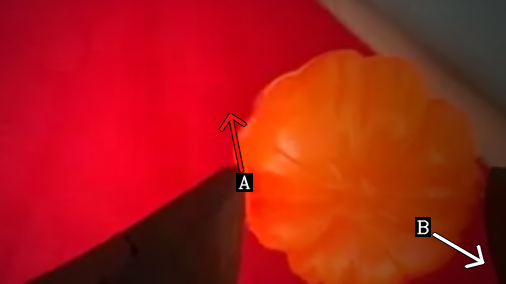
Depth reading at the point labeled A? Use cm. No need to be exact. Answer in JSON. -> {"value_cm": 13}
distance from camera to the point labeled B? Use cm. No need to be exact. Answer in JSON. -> {"value_cm": 13}
